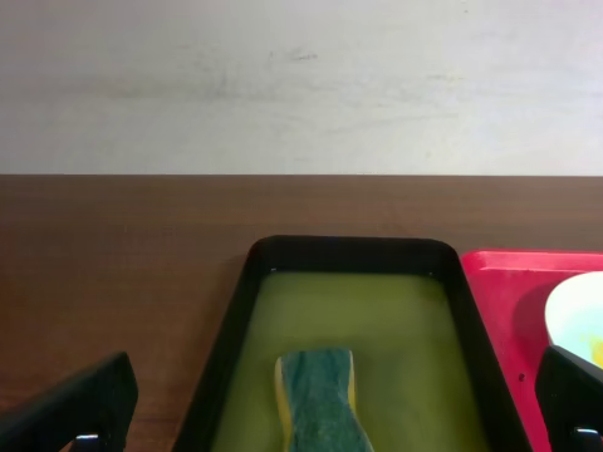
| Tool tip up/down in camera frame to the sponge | Down. |
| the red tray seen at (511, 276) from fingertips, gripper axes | 17 centimeters to the right; 15 centimeters down; 27 centimeters forward. |
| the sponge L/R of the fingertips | Left. |
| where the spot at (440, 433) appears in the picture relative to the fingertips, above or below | Below. |
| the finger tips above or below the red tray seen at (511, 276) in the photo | Below. |
